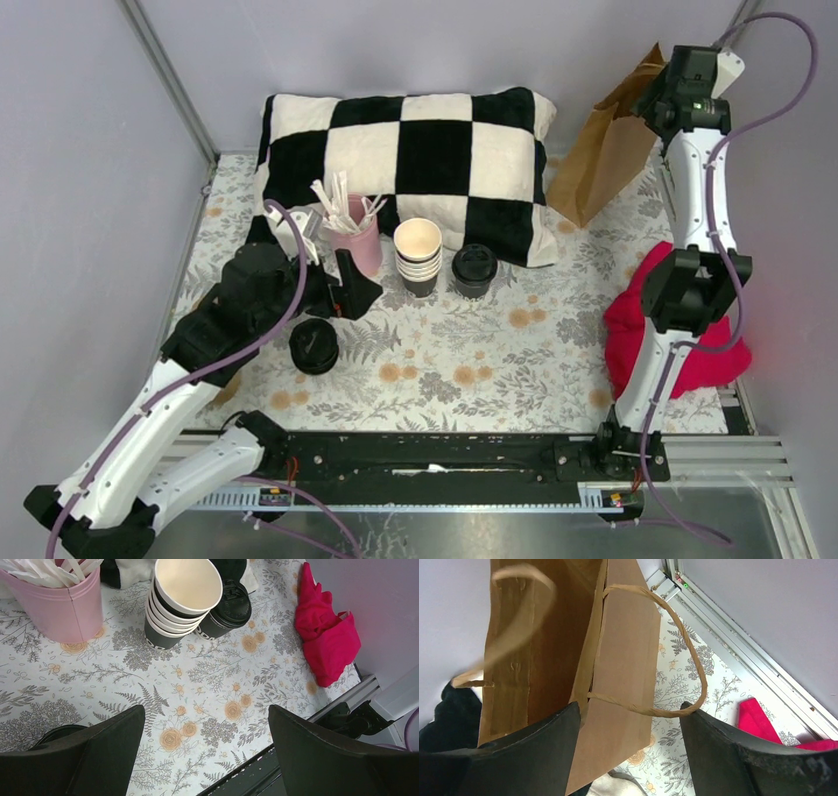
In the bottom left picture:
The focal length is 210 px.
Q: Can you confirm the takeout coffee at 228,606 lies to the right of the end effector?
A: Yes
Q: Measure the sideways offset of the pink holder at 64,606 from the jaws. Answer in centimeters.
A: Left by 17.3 cm
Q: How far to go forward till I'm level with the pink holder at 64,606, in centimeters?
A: 14.7 cm
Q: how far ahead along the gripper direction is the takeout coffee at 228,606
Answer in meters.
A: 0.252 m
